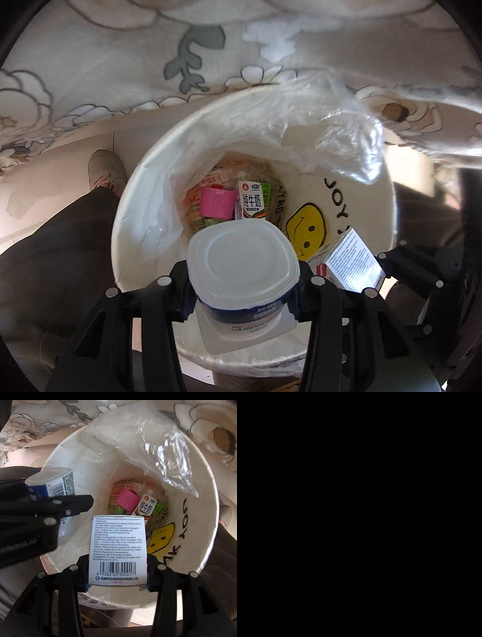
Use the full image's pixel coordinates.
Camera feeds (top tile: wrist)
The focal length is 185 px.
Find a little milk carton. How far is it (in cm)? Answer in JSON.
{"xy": [252, 201], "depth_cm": 34.7}
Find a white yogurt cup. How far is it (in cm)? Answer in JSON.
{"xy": [242, 269], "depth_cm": 7.0}
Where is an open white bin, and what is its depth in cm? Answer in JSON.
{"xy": [133, 217], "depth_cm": 10.0}
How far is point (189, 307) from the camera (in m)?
0.070
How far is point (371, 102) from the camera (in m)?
0.105
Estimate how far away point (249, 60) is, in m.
0.071
